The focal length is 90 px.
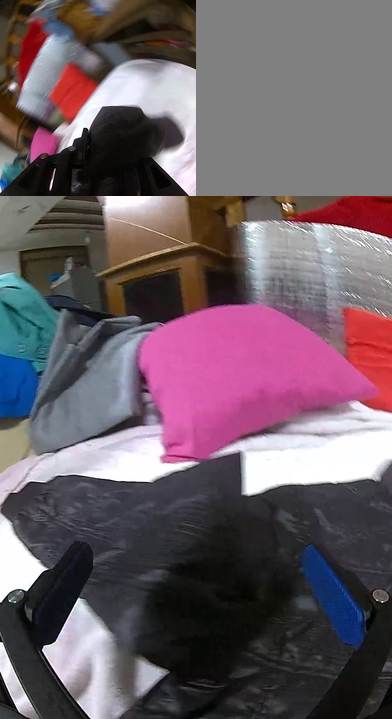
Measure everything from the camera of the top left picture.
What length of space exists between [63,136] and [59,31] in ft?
2.168

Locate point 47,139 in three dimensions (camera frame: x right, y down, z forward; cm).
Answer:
(-33.8, 26.9, 50.9)

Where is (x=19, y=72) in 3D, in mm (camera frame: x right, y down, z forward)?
(-809, -287, 678)

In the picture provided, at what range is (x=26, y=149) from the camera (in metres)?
0.858

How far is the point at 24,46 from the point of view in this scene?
586mm

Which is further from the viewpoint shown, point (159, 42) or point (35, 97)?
point (35, 97)

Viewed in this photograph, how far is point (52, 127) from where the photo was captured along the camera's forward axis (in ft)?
3.462

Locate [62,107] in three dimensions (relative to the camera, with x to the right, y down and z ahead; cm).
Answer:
(-32.1, 7.9, 78.5)

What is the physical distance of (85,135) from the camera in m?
0.103

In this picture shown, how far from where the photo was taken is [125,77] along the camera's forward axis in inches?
16.92

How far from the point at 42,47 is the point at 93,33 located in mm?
537

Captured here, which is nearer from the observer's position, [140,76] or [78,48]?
[140,76]

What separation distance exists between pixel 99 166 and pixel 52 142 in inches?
21.67

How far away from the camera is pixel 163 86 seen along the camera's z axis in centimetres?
23.5

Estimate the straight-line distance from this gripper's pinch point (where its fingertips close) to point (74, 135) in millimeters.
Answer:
460

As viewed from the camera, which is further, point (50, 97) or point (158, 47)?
point (50, 97)

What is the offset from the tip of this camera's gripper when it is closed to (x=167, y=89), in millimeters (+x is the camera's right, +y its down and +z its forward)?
(213, -78, 94)

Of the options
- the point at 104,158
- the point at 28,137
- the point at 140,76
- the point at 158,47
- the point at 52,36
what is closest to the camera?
the point at 104,158

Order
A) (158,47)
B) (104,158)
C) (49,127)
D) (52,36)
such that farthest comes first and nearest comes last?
(49,127) > (52,36) > (158,47) > (104,158)

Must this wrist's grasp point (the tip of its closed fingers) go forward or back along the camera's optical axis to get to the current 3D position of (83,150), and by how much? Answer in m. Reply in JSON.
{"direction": "back", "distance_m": 0.045}

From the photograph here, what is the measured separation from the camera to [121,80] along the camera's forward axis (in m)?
0.447

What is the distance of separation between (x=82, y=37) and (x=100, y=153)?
1.688 feet

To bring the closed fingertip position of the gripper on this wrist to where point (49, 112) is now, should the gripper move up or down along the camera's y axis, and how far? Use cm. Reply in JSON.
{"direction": "down", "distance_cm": 11.4}

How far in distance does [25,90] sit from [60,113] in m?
0.480

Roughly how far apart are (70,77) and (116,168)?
0.753 meters

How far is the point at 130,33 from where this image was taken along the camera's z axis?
0.565 m

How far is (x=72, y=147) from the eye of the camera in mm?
80
